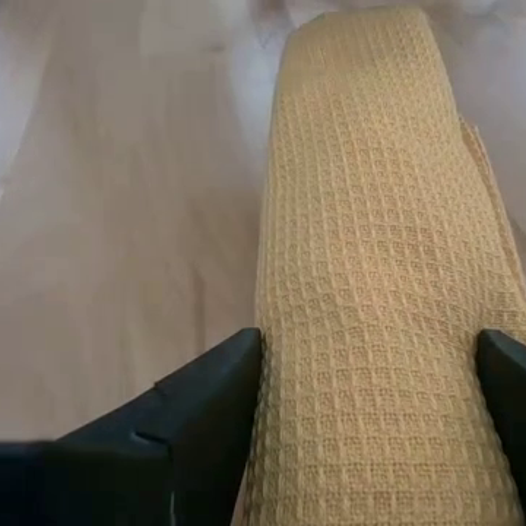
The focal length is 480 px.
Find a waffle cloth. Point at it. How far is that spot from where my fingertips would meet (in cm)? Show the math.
Where the fingertips would meet: pixel (372, 346), depth ≈ 10.9 cm
Waffle cloth: pixel (389, 272), depth ≈ 10.8 cm
Ahead = object depth - fingertip depth = 10.8 - 10.9 = -0.1 cm
Right of the fingertips ≈ 0.4 cm
Down from the fingertips ≈ -1.7 cm
Distance = √(ahead² + right² + down²) = √((-0.1)² + 0.4² + (-1.7)²) = 1.7 cm
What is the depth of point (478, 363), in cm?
10.5
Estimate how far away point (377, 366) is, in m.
0.09
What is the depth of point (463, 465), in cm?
8.6
